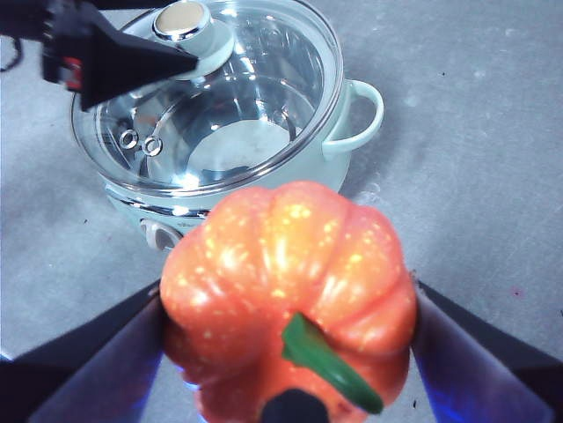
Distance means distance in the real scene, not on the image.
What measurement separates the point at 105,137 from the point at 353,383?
1.163 ft

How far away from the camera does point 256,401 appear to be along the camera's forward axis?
3.61 inches

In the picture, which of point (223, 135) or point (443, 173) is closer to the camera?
point (443, 173)

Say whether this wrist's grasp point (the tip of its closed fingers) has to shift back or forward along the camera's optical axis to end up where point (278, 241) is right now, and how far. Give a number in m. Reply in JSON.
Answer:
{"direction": "back", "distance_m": 0.035}

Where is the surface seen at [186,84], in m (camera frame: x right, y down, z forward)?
(-0.115, -0.143, 0.451)

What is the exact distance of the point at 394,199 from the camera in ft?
1.38

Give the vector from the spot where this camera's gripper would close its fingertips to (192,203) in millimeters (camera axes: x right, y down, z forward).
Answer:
(-73, -31, 167)

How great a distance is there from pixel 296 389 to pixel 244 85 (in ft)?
1.37

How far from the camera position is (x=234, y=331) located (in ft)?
0.32

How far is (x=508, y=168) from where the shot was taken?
417 millimetres

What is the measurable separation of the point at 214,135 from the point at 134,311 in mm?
409

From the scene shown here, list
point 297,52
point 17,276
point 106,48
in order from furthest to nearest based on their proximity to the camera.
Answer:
point 17,276 > point 297,52 > point 106,48

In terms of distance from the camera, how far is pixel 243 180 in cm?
29.3

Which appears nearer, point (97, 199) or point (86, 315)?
point (86, 315)

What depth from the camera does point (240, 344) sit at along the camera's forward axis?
0.283ft

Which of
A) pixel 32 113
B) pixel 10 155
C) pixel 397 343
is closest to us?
pixel 397 343

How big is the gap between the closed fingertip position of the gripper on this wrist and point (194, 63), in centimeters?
23.2

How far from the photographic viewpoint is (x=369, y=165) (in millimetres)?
445

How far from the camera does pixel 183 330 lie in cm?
10.0

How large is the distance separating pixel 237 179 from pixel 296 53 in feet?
0.60

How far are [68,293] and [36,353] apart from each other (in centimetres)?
39.7

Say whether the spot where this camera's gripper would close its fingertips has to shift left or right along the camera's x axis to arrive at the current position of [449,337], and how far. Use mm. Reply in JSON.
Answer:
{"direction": "right", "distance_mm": 37}

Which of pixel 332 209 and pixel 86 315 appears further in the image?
pixel 86 315

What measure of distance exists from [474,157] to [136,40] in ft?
1.14

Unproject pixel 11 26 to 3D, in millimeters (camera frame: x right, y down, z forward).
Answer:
(-180, -119, 257)

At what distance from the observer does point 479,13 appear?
1.761 feet

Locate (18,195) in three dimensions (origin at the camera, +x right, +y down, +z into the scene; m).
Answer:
(-0.338, -0.019, 0.497)
